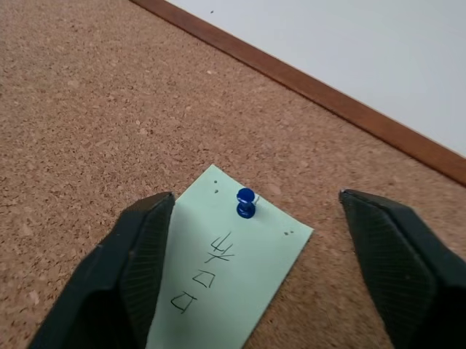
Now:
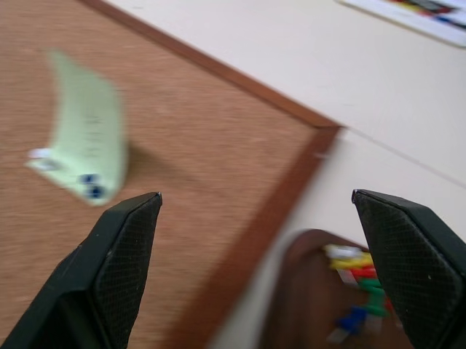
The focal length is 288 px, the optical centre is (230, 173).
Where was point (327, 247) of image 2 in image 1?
out of view
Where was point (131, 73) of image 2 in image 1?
[220, 115]
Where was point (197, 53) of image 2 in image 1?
[310, 81]
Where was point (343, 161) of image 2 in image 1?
out of view
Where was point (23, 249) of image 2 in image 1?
out of view
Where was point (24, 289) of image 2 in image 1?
out of view
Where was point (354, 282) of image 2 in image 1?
out of view
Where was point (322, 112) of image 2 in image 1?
out of view
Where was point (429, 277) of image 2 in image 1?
on the gripper
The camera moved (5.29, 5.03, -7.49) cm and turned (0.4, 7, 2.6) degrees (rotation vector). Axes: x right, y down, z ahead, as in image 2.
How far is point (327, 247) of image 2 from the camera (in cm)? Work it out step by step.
Same point in image 1: out of view, so can't triangulate
Estimated depth ≈ 15.5 cm
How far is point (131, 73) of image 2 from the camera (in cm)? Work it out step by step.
Same point in image 1: (220, 115)
Lens distortion: small
With the camera's turn undone = (220, 115) rotated by (-0.4, -7, -2.6) degrees = (182, 118)
Parallax in x = 182 − 131 = 51 px
Pixels from centre = 182 − 230 = -48 px
Depth = (focal length × move right − pixels from centre × move ahead) / parallax = (288 × 5.29 − (-48) × (-7.49)) / 51 = (1523.52 − 359.52) / 51 = 1164 / 51 = 22.8 cm
